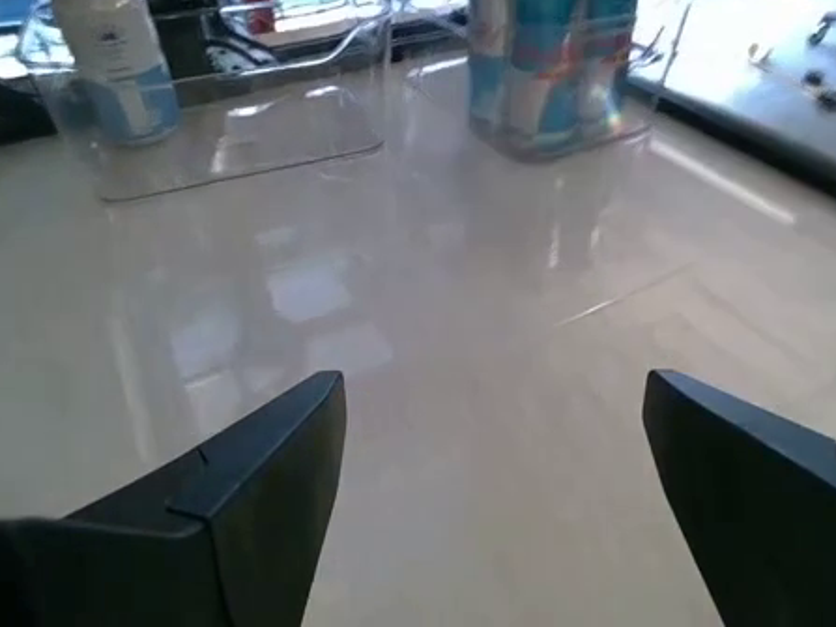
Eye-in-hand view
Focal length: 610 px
Question: From the white-and-blue soda can located at (100, 2), is the gripper toward the right or left edge of the image? Return JSON.
Answer: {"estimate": "right"}

Question: which direction does the white-and-blue soda can located at (100, 2) need to be dragged to reach the blue soda can located at (556, 29), right or left? Return JSON.
Answer: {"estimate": "right"}

Question: Would 50cm of travel straight ahead put the fingertips short of the blue soda can located at (556, 29)? Return JSON.
Answer: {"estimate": false}

Question: Should the gripper be moved down or up in the picture so that it moves toward the blue soda can located at (556, 29)? Return JSON.
Answer: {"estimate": "up"}

